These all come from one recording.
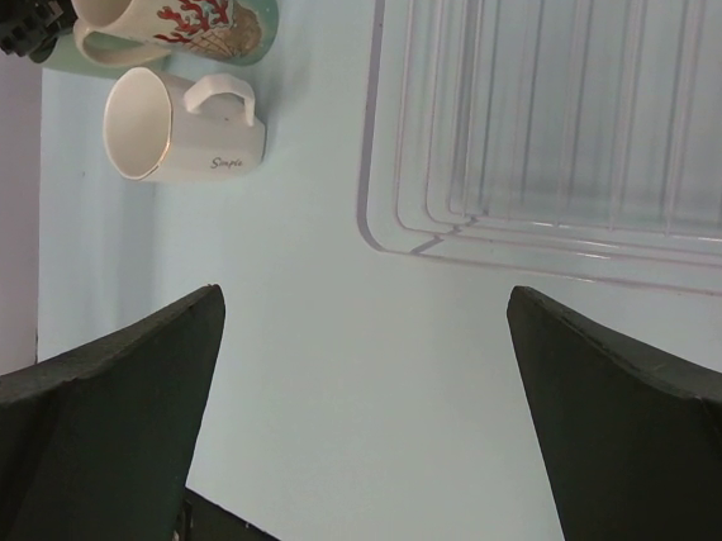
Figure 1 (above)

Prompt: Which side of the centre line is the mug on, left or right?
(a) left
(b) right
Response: (a)

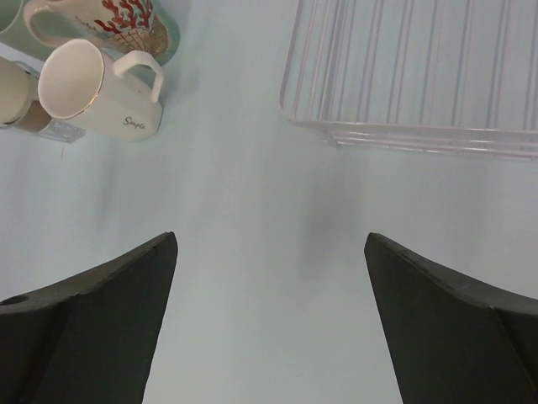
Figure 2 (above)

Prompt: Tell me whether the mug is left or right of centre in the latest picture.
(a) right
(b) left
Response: (b)

